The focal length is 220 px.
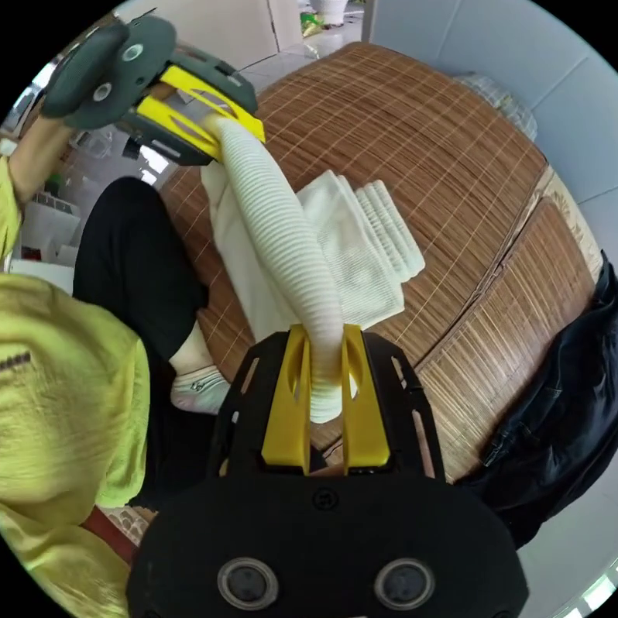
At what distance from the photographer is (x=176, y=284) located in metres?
0.411

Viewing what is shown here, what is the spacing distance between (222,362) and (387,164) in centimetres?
58.4

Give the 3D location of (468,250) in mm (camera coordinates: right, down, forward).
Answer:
(346, -141, 389)

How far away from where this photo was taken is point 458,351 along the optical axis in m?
0.385

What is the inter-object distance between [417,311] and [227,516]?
444mm

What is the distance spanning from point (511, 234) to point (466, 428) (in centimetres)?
50.2

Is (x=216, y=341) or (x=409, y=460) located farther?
(x=216, y=341)

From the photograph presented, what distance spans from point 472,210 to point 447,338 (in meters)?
0.312

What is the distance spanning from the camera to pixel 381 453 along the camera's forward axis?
0.053m

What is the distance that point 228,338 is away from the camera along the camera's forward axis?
46.0 centimetres

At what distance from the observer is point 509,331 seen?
1.211 feet

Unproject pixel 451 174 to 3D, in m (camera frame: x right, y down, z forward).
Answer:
(0.331, -0.340, 0.399)

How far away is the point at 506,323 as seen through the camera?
37.1 cm

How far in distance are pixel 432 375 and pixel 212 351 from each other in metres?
0.492

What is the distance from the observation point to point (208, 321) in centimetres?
46.8

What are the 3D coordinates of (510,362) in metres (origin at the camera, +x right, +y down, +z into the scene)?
(0.489, 0.116, 0.366)

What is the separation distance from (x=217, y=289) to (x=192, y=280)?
59 millimetres

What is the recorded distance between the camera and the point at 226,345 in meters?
0.461

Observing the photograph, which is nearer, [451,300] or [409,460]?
[409,460]

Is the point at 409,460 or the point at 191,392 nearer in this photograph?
the point at 409,460

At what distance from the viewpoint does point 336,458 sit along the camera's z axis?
41.1 cm
